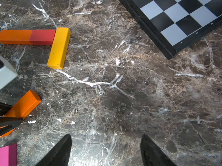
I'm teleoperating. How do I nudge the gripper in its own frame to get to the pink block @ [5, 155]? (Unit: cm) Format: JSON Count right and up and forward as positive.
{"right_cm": -17.7, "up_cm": -9.0, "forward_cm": 3.2}
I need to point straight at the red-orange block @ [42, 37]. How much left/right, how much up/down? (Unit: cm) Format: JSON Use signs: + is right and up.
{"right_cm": -14.6, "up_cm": 8.5}
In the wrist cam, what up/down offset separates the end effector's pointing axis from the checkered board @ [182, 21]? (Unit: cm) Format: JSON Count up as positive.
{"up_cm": 10.9}
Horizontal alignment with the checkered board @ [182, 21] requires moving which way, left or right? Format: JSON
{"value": "right"}
